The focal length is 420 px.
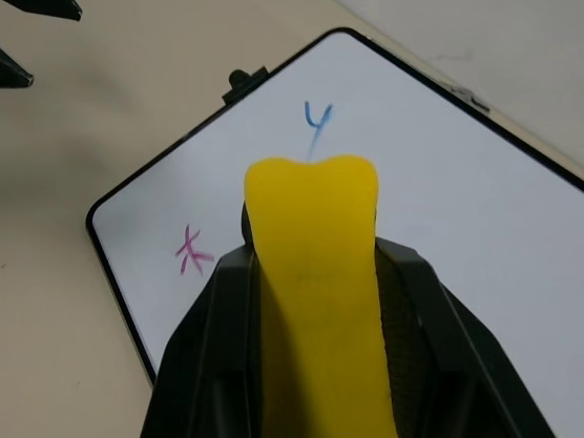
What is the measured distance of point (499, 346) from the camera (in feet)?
0.222

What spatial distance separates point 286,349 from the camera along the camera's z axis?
84mm

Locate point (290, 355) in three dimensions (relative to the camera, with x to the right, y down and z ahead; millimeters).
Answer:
(0, 28, 83)

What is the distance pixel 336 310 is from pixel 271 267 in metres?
0.016

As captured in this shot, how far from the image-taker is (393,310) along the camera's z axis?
0.262 ft

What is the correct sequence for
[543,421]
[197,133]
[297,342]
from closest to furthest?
[543,421] < [297,342] < [197,133]

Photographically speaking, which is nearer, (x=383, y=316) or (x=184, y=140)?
(x=383, y=316)

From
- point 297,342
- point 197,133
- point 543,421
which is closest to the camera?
point 543,421

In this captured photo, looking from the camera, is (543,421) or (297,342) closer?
(543,421)

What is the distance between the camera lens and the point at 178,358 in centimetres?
6.4

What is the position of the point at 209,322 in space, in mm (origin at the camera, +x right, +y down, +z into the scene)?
(-14, 17, 68)

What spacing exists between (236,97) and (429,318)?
0.652ft

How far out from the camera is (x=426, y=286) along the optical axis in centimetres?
7.5

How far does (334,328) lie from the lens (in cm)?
8.5

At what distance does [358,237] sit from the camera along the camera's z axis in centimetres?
9.2

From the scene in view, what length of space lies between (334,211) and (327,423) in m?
0.044

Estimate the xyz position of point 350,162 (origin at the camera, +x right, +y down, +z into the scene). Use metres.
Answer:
(0.014, -0.014, 0.102)

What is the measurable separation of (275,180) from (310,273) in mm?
24

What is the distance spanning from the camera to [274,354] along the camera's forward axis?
0.274ft

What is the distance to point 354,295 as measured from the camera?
8.7cm

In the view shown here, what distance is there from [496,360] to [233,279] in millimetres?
45

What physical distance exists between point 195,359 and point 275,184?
0.047 metres

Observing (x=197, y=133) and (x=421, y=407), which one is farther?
(x=197, y=133)
